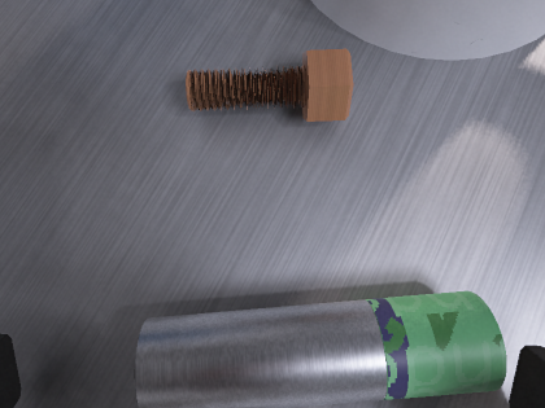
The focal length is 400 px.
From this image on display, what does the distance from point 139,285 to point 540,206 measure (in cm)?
9.5

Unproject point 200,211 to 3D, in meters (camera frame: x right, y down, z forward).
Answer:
(-0.017, 0.002, 0.096)

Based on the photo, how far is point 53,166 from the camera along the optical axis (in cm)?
9.7

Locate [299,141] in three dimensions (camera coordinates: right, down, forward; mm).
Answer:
(7, -16, 100)

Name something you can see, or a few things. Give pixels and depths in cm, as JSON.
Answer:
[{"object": "battery", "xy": [318, 355], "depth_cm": 7.2}, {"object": "bolt", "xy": [293, 86], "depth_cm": 9.0}]

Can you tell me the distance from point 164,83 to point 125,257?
0.045 meters

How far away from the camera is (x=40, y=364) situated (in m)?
0.087

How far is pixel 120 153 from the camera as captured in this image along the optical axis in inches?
3.88

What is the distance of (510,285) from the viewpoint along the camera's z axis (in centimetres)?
9.3

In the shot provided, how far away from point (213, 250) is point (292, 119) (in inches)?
1.49

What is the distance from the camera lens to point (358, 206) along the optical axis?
96 millimetres

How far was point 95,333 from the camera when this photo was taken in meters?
0.089

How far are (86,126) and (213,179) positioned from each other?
0.036m

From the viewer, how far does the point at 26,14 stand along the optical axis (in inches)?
4.21

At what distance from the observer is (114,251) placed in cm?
9.3
